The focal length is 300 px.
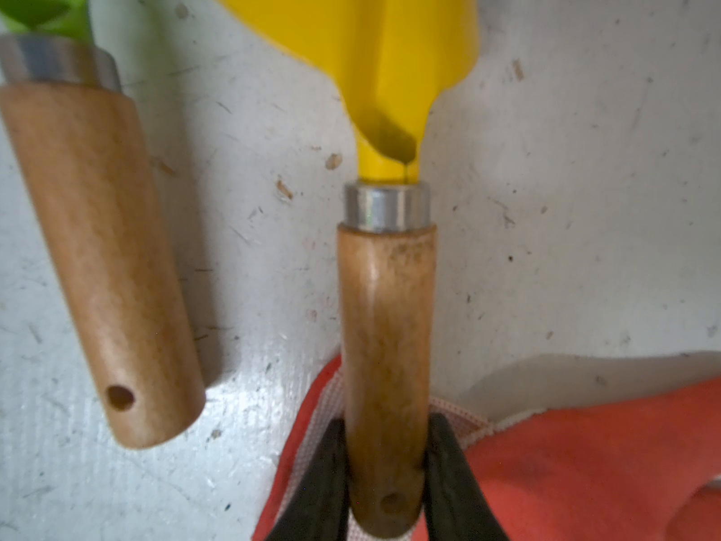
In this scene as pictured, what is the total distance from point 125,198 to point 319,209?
1.78 inches

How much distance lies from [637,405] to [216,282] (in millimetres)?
136

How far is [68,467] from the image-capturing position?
0.10 meters

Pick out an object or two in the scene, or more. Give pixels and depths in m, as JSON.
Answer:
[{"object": "wooden handle", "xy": [96, 262], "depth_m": 0.070}]

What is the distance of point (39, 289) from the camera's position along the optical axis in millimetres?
95

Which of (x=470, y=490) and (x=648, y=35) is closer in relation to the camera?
(x=470, y=490)

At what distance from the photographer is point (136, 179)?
72 mm

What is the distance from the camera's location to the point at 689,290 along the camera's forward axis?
96mm

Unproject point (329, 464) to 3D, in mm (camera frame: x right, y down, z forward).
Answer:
(-8, 46, 79)

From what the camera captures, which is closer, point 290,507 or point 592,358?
point 290,507

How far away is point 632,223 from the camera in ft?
0.30

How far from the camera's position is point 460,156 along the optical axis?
3.53 inches

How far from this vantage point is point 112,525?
0.350 feet

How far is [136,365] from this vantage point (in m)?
0.08

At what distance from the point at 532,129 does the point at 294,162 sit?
73 millimetres

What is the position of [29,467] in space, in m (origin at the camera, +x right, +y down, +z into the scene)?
(-0.103, 0.057, 0.103)

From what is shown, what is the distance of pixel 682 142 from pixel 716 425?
0.276 feet
